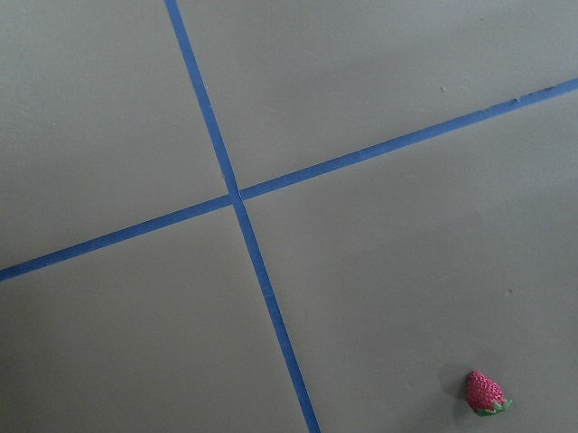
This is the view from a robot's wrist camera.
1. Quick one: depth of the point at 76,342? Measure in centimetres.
approximately 37.6 centimetres
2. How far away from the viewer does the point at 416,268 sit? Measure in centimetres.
approximately 37.7 centimetres
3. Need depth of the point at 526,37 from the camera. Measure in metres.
approximately 0.378 metres
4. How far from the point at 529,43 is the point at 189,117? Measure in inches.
approximately 12.4 inches
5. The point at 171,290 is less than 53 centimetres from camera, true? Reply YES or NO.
YES
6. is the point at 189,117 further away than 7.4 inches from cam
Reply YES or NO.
YES
